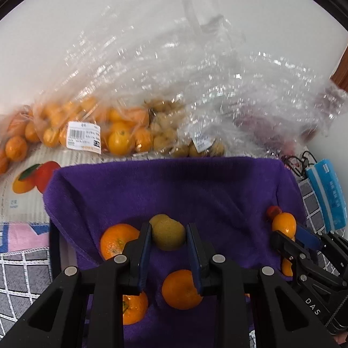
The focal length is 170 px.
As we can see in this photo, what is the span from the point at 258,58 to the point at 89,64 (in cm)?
19.2

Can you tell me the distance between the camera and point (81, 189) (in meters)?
0.152

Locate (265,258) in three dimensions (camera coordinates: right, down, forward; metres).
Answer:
(0.122, 0.108, 0.170)

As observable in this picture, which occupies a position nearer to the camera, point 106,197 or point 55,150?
point 106,197

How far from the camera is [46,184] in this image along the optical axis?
162 millimetres

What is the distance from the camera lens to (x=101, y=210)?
0.159 metres

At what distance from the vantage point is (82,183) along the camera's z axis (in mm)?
152

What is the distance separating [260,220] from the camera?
200 mm

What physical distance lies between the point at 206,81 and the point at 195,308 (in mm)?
262

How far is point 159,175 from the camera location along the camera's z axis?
0.594ft

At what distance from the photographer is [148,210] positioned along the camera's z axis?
0.573ft

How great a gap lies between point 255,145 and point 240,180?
0.078 m

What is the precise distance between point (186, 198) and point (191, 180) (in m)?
0.024

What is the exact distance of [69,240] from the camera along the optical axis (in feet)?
0.385

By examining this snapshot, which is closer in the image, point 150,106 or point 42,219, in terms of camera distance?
point 42,219

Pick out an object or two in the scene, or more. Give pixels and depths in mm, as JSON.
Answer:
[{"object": "dull green-yellow fruit", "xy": [169, 234], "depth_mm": 107}]

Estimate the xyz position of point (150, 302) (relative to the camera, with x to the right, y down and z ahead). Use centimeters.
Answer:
(-2.1, 12.2, 12.1)
